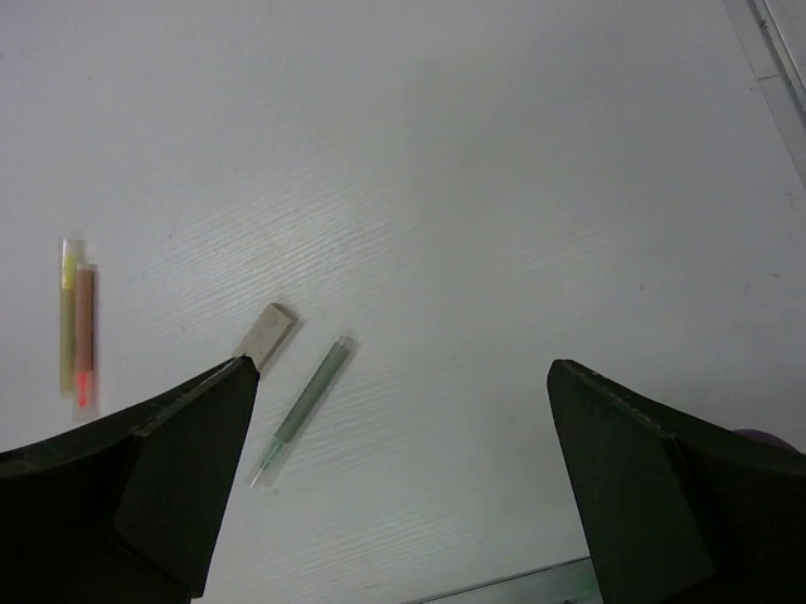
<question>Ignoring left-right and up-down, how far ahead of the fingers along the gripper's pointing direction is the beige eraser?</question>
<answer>12.1 cm.</answer>
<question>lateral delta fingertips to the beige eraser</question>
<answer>Left 8.2 cm.</answer>
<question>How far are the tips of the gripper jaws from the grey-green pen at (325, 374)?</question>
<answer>18.3 cm.</answer>
